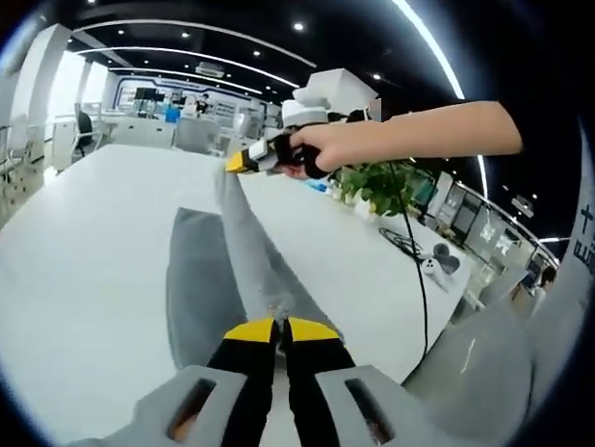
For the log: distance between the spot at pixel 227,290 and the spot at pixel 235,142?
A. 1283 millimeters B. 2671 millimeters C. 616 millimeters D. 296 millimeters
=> B.
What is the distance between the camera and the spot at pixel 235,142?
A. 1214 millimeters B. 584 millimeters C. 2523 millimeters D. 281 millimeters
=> C.
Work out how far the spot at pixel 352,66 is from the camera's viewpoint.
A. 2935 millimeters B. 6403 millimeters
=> A.
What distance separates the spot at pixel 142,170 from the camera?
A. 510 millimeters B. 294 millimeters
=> A.
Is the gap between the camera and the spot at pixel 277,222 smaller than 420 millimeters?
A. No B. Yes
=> A.
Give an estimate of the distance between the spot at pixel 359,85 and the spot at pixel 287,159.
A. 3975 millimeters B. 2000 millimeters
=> A.
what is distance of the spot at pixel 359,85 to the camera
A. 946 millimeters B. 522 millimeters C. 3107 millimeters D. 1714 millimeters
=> C.
